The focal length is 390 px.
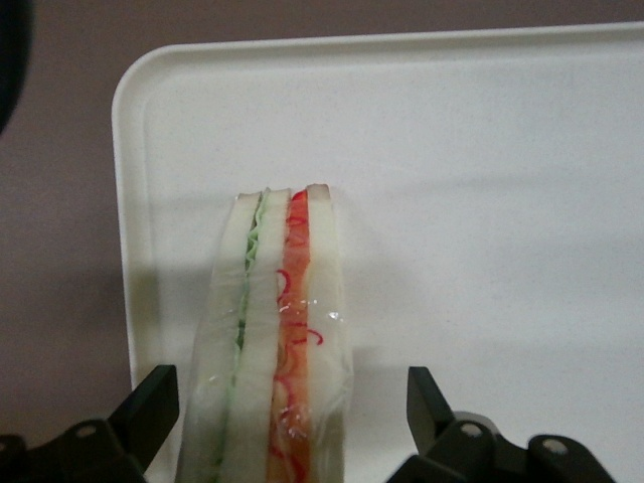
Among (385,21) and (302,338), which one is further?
(385,21)

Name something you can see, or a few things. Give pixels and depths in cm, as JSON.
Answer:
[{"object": "sandwich", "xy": [277, 342], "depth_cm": 13.7}, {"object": "tray", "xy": [483, 150], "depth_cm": 20.1}]

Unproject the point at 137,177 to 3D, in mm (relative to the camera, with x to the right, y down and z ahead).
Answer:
(-95, -35, 197)

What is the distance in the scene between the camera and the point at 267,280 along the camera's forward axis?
157 millimetres

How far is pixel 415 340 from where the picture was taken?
205 mm

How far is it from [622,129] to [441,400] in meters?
0.181

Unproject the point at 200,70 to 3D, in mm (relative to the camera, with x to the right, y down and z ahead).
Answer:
(-63, -89, 197)

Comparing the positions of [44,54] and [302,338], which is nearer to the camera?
[302,338]

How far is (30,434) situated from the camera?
0.682 feet

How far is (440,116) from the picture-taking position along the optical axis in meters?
0.200

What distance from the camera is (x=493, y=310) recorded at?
0.673 ft

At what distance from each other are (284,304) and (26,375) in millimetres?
161

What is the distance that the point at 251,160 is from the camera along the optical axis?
200 mm

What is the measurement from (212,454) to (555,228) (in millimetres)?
191

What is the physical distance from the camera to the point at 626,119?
0.662 ft

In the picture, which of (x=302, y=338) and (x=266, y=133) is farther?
(x=266, y=133)

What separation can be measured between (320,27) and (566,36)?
124 millimetres

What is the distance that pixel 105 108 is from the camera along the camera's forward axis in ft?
0.660
